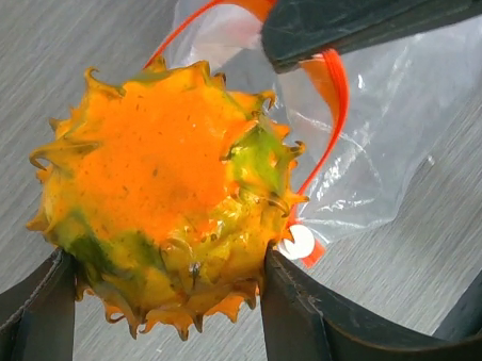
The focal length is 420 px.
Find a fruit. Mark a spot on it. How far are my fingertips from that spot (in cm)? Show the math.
Where the fingertips would meet: pixel (174, 258), depth ≈ 14.9 cm
Fruit: pixel (167, 198), depth ≈ 11.9 cm
Forward = object depth − fingertip depth = 11.9 − 14.9 = -3.0 cm
Right of the fingertips ≈ -0.1 cm
Down from the fingertips ≈ -2.1 cm
Straight-line distance = √(forward² + right² + down²) = √((-3.0)² + (-0.1)² + (-2.1)²) = 3.7 cm
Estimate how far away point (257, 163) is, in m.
0.129
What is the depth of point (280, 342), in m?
0.117
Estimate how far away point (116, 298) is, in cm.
13.0
